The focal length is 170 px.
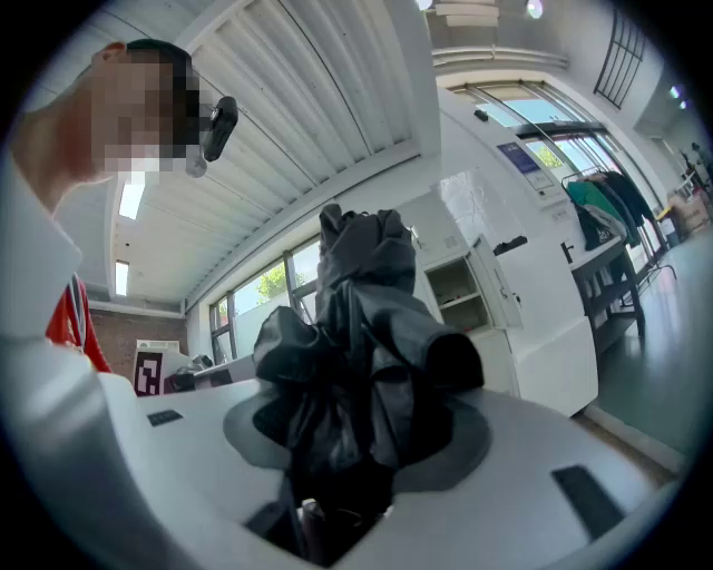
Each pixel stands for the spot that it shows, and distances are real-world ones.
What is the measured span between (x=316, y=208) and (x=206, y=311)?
3.25 metres

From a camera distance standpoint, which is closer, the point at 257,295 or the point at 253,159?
the point at 253,159

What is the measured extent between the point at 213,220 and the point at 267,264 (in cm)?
100.7

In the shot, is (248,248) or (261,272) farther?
(261,272)

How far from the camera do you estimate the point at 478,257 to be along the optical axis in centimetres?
69.1

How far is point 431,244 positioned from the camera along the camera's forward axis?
0.91 metres

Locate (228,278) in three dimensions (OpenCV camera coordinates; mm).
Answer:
(-2179, -93, 2419)

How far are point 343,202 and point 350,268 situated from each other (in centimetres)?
193.2

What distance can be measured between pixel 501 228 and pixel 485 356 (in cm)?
78.7

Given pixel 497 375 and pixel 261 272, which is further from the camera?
pixel 261 272

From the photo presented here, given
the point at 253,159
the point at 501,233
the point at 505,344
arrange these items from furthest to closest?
the point at 253,159
the point at 501,233
the point at 505,344

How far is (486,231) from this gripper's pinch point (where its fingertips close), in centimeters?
119.3

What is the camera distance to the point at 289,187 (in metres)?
1.76

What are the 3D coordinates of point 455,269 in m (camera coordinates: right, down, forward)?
(0.738, -0.110, 1.180)

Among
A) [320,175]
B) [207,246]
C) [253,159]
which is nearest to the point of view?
[253,159]

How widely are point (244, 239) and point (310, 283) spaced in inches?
51.11

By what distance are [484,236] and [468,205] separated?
1.790 feet

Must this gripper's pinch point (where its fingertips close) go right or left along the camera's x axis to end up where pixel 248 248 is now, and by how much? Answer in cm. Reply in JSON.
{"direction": "left", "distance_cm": 156.0}

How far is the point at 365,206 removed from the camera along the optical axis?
167.3cm

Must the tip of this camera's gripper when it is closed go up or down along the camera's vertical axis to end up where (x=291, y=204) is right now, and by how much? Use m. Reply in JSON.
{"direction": "up", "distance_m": 1.081}

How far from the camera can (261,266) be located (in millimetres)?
2421

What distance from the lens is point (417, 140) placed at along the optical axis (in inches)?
56.96

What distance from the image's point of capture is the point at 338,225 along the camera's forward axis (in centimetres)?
12.9

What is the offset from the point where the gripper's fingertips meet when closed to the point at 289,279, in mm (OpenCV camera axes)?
(-933, -112, 2072)

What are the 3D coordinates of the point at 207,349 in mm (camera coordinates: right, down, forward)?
(-3002, 1291, 2558)

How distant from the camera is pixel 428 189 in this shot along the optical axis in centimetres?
147.7

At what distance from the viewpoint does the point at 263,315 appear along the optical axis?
2.33 metres
